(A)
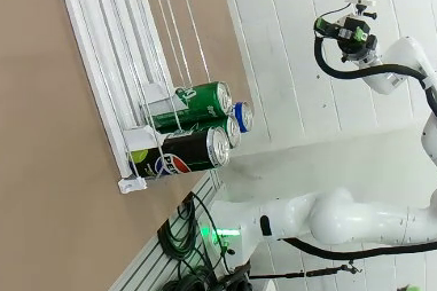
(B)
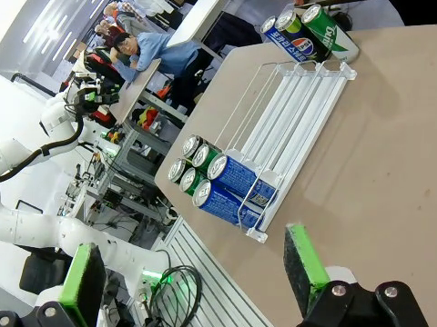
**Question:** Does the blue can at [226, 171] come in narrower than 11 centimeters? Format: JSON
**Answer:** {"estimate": true}

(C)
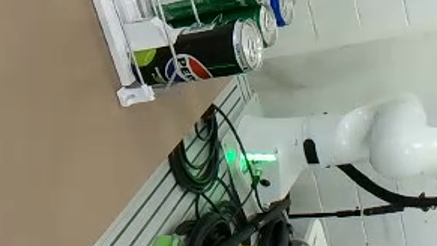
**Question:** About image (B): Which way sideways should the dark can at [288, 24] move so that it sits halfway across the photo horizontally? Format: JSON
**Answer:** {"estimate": "left"}

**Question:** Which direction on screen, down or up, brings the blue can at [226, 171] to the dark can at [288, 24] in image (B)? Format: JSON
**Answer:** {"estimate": "up"}

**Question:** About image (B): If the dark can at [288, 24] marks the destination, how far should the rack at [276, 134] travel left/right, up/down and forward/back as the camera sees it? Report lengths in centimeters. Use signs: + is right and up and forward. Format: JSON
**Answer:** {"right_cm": 2.0, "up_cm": 23.2, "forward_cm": -6.8}

